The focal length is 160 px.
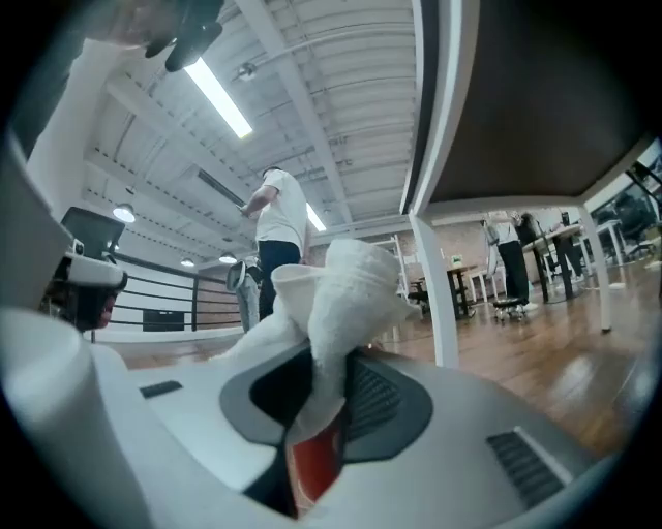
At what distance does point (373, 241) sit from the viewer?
4675mm

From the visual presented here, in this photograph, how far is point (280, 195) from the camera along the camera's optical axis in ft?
3.211

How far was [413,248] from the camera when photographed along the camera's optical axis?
4272 mm

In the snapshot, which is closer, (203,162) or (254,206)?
(254,206)

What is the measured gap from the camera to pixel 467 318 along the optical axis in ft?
5.954

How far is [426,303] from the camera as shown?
2976 millimetres

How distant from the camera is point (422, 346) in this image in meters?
1.182

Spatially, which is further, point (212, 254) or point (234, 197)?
point (212, 254)

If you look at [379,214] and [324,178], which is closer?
[324,178]

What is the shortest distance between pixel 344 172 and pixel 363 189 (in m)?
0.772

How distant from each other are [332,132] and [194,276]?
320.5 centimetres

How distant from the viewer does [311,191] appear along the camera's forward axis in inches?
137.25

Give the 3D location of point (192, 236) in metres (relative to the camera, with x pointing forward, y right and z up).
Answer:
(4.538, -5.012, 0.954)

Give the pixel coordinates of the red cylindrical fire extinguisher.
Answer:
[311, 466]

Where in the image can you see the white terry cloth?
(331, 290)

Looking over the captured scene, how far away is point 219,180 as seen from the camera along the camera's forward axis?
7.720 feet

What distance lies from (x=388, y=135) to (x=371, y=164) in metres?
0.699

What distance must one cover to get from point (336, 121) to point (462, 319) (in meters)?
3.556

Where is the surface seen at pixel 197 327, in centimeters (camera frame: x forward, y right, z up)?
(194.2, -214.8, -103.5)
